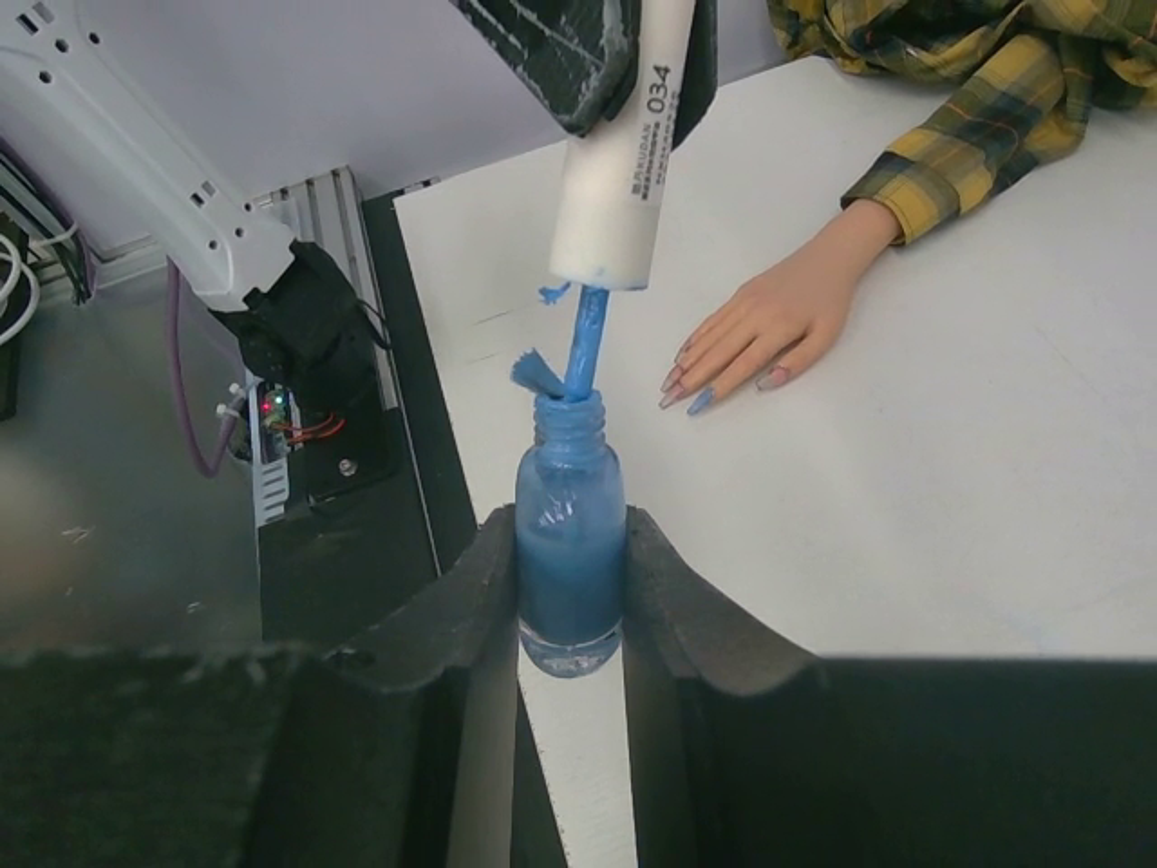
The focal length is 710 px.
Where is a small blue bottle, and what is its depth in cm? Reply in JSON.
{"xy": [568, 496], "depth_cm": 11.7}
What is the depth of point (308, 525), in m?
0.534
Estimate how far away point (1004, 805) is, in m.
0.030
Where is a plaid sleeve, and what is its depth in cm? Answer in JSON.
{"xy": [1018, 116], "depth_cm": 59.5}
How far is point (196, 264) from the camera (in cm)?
44.1
